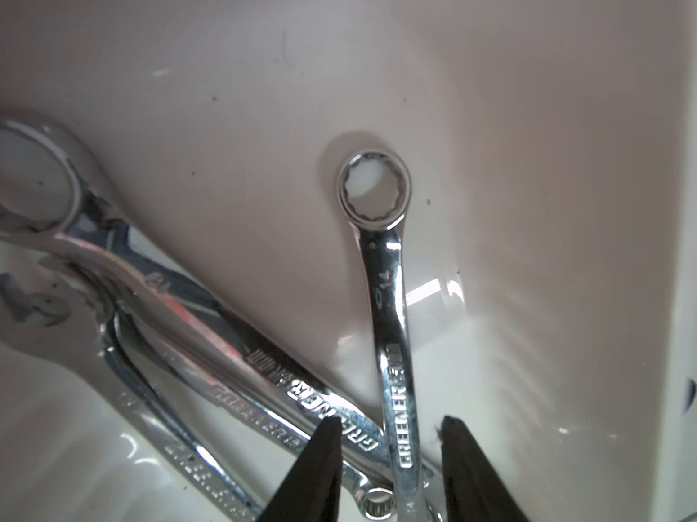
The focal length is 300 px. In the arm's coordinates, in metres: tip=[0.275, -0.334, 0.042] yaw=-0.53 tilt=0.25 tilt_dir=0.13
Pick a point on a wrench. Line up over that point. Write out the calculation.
Wrench: at (390, 326)
Where the gripper would land: (380, 394)
Error right in the picture ≈ 0.004 m
Error up in the picture ≈ 0.027 m
Picture right, in the arm's axes = (cos(yaw), sin(yaw)) = (cos(-0.53), sin(-0.53)) = (0.863, -0.506)
Picture up, in the arm's axes = (-sin(yaw), cos(yaw)) = (0.506, 0.863)
Move = error right * picture right + error up * picture up = 0.004 * (0.863, -0.506) + 0.027 * (0.506, 0.863) = (0.017, 0.021) m
New position = tip + move = (0.275, -0.334) + (0.017, 0.021) = (0.292, -0.313) m
Length of the move = sqrt(0.017^2 + 0.021^2) = 0.027 m
Lined up before moving (within 0.02 m)? 0.027 >= 0.02, so no
